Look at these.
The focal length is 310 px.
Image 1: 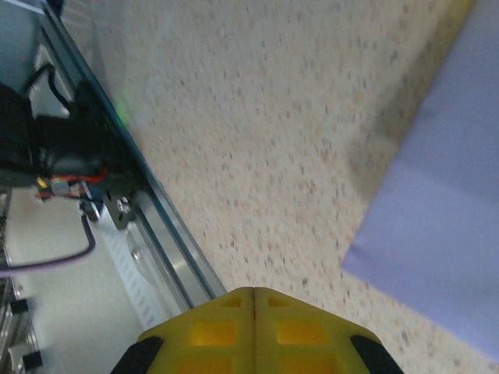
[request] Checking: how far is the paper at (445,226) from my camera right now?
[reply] 137 mm
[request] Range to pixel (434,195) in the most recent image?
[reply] 139 mm
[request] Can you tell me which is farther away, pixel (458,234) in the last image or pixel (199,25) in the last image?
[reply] Pixel (199,25) in the last image
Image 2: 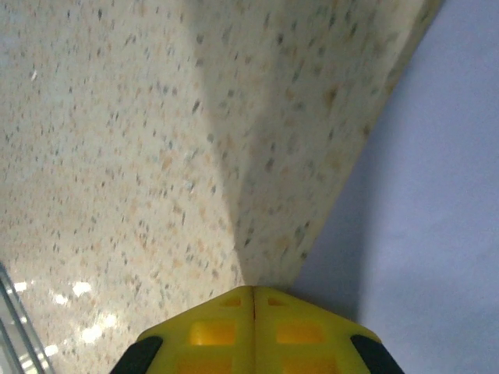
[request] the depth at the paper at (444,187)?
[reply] 66 mm
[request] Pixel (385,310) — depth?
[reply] 73 mm
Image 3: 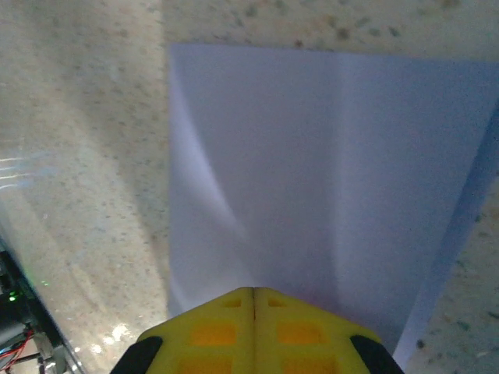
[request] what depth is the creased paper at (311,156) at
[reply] 82 mm
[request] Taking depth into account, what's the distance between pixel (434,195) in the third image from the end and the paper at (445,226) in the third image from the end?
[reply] 15 mm
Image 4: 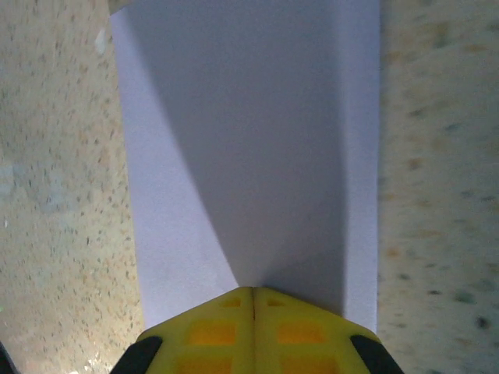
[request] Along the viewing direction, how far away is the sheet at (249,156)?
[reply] 89 mm
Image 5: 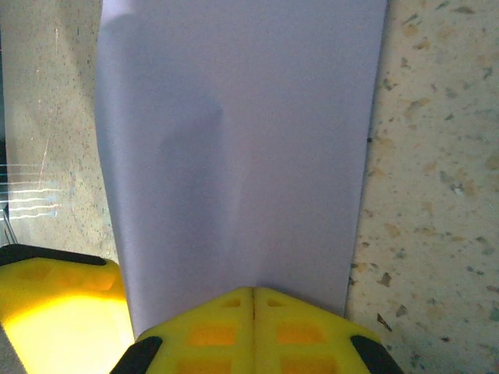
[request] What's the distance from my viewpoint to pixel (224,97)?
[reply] 95 mm
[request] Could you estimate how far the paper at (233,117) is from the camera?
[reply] 93 mm
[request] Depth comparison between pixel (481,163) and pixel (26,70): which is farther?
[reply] Pixel (26,70)
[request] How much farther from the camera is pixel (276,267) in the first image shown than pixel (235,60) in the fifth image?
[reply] 109 mm
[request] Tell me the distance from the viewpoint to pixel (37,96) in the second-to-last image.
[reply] 168 mm
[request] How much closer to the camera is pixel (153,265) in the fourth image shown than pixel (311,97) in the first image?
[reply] 53 mm
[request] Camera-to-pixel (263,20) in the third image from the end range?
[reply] 83 mm
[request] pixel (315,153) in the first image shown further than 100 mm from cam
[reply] Yep
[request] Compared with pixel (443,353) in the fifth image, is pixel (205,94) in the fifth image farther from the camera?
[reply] Yep
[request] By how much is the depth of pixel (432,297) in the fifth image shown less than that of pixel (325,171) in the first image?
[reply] 114 mm
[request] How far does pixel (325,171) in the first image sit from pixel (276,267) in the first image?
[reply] 71 mm
